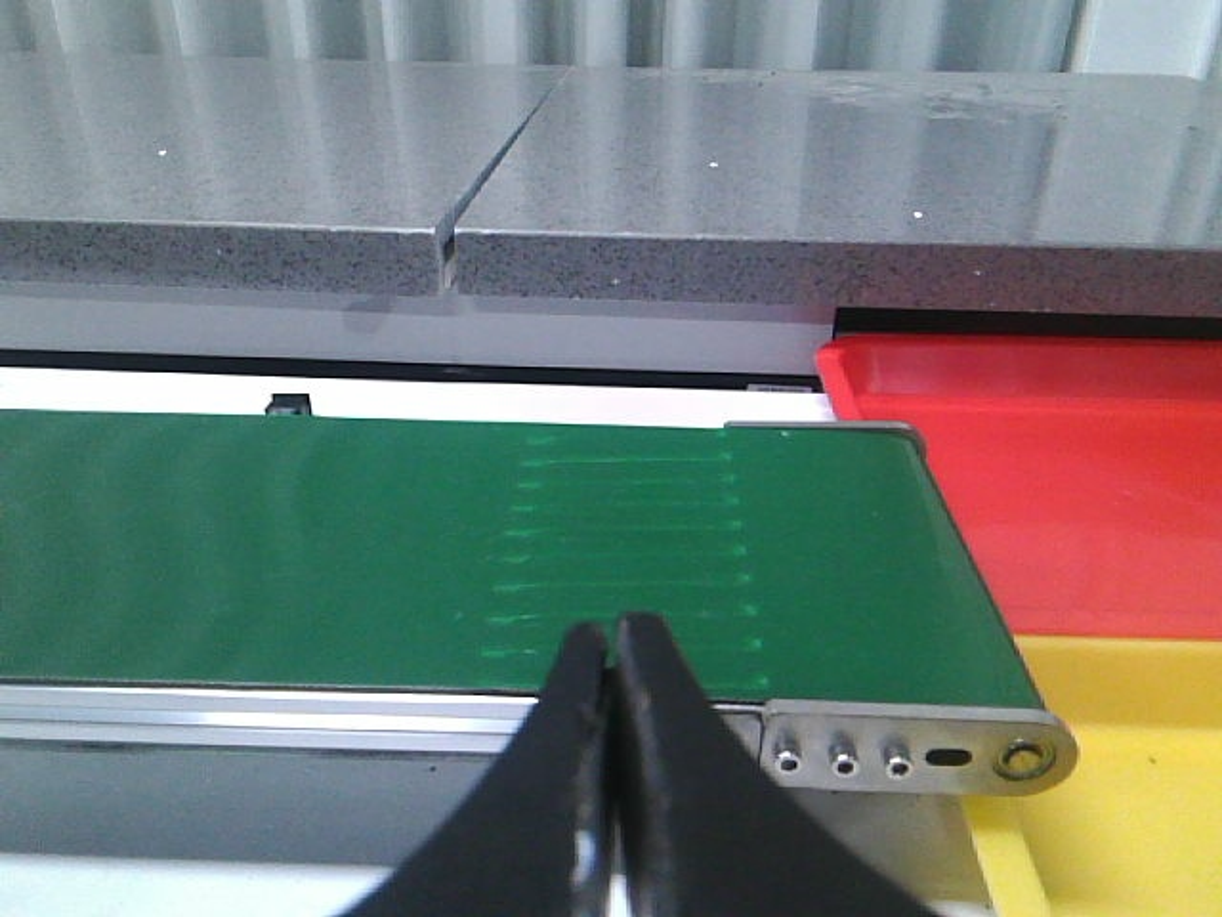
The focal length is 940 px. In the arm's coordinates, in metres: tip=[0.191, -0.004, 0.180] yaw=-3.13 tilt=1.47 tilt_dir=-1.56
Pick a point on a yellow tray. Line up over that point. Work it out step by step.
Yellow tray: pixel (1117, 841)
Spot straight below the gripper: below the image
Error right in the image ~ 0.155 m
Error up in the image ~ 0.115 m
Image right, in the arm's axes = (cos(yaw), sin(yaw)) = (cos(-3.13), sin(-3.13)) = (-1.000, -0.012)
Image up, in the arm's axes = (-sin(yaw), cos(yaw)) = (0.012, -1.000)
Move = error right * image right + error up * image up = 0.155 * (-1.000, -0.012) + 0.115 * (0.012, -1.000) = (-0.154, -0.117) m
Goal = tip + move = (0.191, -0.004) + (-0.154, -0.117) = (0.037, -0.121) m
Length of the move = sqrt((-0.154)**2 + (-0.117)**2) = 0.193 m
Lined up before the move (within 0.02 m)? 0.193 >= 0.02, so no
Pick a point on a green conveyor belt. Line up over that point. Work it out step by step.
Green conveyor belt: pixel (180, 549)
Spot straight below the gripper: below the image
Error right in the image ~ -0.141 m
Error up in the image ~ 0.168 m
Image right, in the arm's axes = (cos(yaw), sin(yaw)) = (cos(-3.13), sin(-3.13)) = (-1.000, -0.012)
Image up, in the arm's axes = (-sin(yaw), cos(yaw)) = (0.012, -1.000)
Move = error right * image right + error up * image up = -0.141 * (-1.000, -0.012) + 0.168 * (0.012, -1.000) = (0.143, -0.166) m
Goal = tip + move = (0.191, -0.004) + (0.143, -0.166) = (0.334, -0.170) m
Length of the move = sqrt(0.143**2 + (-0.166)**2) = 0.219 m
Lined up before the move (within 0.02 m)? 0.219 >= 0.02, so no
